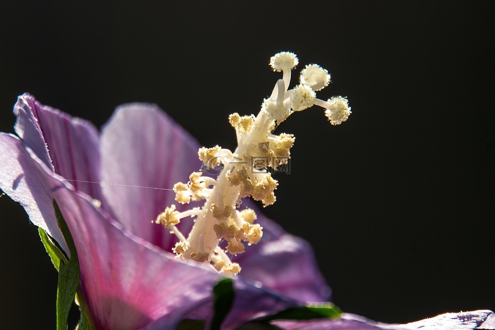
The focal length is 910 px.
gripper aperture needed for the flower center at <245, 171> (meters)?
0.012 meters
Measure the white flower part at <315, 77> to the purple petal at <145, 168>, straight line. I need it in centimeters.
4.7 centimeters
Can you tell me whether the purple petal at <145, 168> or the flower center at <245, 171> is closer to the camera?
The flower center
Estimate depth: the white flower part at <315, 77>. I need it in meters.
0.125 meters
